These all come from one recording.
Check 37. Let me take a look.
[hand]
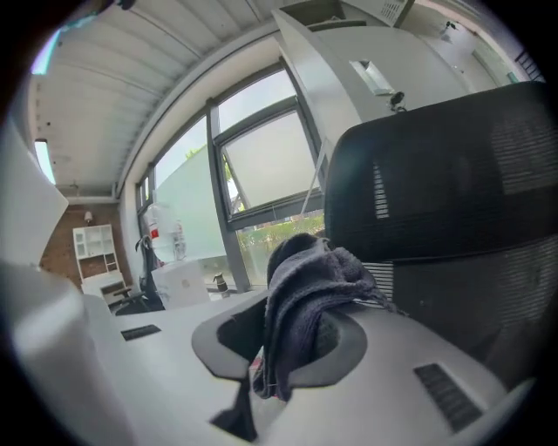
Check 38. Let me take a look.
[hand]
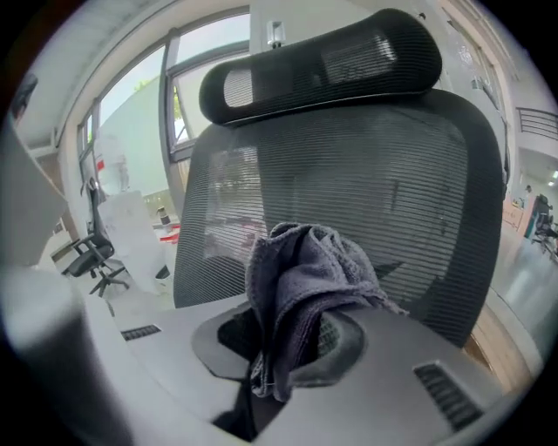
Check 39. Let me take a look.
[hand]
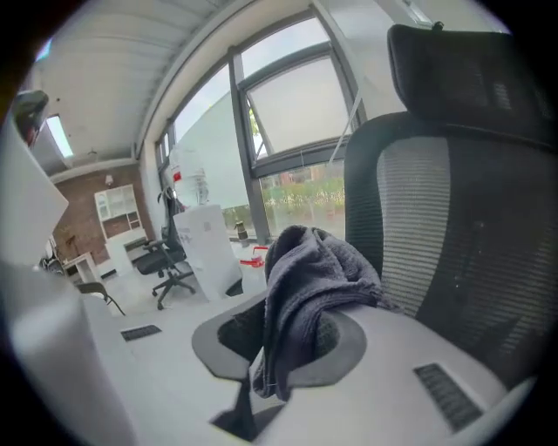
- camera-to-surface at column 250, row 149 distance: 42in.
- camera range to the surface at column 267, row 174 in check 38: 7in.
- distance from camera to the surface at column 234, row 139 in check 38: 8in.
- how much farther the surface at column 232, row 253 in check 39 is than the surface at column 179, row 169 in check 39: 13in.
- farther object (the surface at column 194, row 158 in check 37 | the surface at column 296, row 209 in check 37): The surface at column 194, row 158 in check 37.
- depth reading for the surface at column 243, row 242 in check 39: 52in.
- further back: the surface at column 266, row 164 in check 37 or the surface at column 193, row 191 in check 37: The surface at column 193, row 191 in check 37.
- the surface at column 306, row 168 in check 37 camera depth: 41in.
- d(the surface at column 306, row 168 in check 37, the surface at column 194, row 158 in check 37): 52in.
